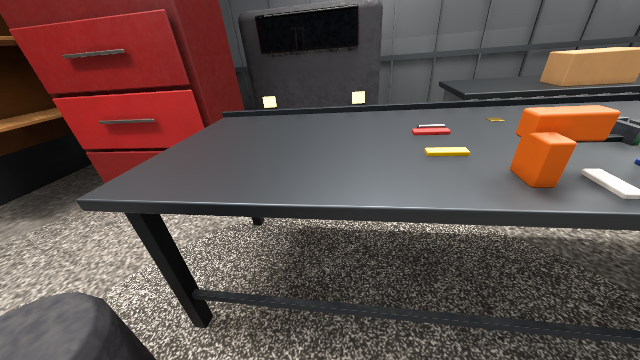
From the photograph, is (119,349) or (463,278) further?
(463,278)

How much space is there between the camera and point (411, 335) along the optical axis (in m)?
1.12

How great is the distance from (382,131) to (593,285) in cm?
143.3

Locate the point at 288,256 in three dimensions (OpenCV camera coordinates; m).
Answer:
(-0.216, 0.524, 1.600)

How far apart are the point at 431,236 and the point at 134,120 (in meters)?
2.40

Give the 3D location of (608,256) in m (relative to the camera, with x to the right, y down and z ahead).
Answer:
(1.736, 0.460, 1.407)

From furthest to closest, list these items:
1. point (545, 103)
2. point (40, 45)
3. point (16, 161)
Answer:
point (16, 161) → point (40, 45) → point (545, 103)

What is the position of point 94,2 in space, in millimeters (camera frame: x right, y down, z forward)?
(-1454, -1145, 1507)

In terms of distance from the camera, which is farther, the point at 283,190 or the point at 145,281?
the point at 145,281

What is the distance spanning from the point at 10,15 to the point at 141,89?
94.2 cm

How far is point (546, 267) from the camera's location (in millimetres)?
1375

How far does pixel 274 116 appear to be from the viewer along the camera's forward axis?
150.2cm

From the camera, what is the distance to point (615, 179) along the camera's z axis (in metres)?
0.59

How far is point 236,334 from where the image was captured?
118.3 centimetres

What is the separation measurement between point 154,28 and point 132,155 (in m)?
1.10

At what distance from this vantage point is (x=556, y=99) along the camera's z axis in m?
1.25

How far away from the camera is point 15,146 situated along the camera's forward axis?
2173 millimetres

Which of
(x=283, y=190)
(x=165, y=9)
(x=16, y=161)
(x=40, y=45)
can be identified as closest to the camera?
(x=283, y=190)

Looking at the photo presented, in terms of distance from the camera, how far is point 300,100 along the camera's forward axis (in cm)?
237.1

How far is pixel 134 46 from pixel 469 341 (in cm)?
258.5

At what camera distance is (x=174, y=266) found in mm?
1003

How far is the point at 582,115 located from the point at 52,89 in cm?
306.2

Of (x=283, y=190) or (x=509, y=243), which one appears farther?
(x=509, y=243)
